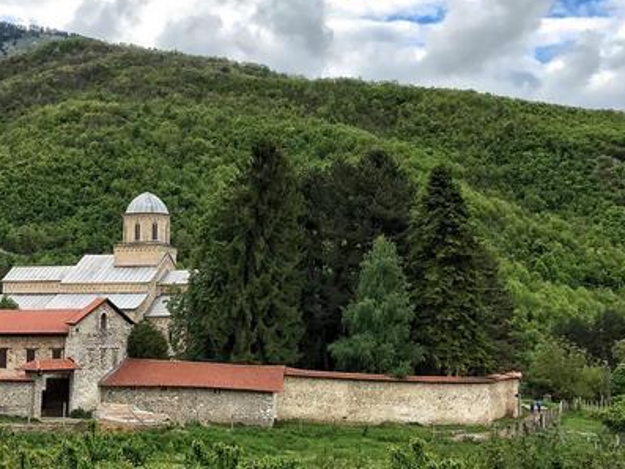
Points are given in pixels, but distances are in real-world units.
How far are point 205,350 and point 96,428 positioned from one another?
8676mm

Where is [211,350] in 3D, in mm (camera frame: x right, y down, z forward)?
(-4246, 4847, 39134)

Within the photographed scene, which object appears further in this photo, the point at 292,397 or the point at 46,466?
the point at 292,397

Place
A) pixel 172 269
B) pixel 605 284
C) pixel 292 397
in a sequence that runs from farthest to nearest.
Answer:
pixel 605 284
pixel 172 269
pixel 292 397

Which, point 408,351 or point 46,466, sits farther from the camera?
point 408,351

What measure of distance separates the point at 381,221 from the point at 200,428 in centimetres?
1417

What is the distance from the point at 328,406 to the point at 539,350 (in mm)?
21251

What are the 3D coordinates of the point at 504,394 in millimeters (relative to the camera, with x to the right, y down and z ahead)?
(8403, 7036, 42377)

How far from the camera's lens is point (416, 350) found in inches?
1532

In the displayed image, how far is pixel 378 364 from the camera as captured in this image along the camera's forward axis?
3807 centimetres

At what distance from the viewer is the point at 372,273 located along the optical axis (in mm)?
38491

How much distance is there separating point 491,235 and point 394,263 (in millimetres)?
37742

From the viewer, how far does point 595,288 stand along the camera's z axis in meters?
73.7

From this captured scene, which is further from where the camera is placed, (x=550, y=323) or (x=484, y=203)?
(x=484, y=203)

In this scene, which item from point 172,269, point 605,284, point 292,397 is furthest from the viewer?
point 605,284

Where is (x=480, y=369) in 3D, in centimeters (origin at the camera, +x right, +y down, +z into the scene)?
(718, 577, 4117)

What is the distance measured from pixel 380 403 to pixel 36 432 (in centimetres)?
1330

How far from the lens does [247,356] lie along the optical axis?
3814cm

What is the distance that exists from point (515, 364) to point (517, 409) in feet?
26.1

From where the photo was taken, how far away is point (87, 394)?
35927mm

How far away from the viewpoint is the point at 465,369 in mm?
40668

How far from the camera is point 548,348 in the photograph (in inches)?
2080

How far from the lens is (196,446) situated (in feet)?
43.2
